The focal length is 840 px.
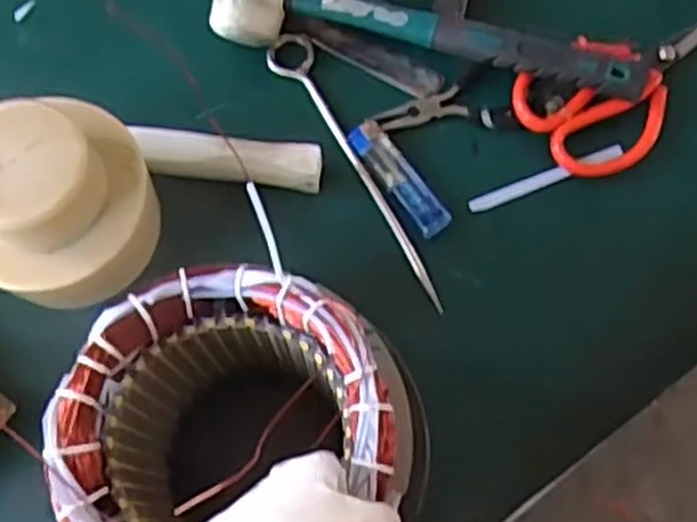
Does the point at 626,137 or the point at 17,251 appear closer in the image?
the point at 17,251

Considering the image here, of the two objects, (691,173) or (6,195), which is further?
(691,173)

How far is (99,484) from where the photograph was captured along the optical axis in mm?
347

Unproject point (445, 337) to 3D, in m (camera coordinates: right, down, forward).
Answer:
(0.060, 0.048, 0.521)

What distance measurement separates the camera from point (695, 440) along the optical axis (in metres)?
1.194

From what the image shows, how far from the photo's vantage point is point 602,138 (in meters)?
0.558

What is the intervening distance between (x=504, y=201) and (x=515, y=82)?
80 mm

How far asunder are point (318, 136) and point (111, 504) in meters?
0.283

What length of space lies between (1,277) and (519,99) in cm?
33.6

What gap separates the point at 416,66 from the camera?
57.1 cm

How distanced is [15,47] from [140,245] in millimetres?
202

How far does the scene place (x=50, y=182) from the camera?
0.426 metres

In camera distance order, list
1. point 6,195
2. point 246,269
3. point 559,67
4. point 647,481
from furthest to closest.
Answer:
point 647,481 > point 559,67 > point 6,195 > point 246,269

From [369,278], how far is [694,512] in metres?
0.865

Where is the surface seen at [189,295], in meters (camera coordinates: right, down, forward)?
(-0.068, 0.015, 0.359)

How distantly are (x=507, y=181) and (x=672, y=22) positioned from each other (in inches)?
6.46

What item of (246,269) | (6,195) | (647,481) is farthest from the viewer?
(647,481)

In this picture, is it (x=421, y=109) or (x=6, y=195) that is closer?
(x=6, y=195)

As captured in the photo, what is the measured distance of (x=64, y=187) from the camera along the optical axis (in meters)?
0.426

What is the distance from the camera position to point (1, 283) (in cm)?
45.2

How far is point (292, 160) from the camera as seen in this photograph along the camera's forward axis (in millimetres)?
525

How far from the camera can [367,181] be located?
54.4cm

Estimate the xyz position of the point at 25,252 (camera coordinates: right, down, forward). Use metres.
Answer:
(-0.174, -0.005, 0.452)
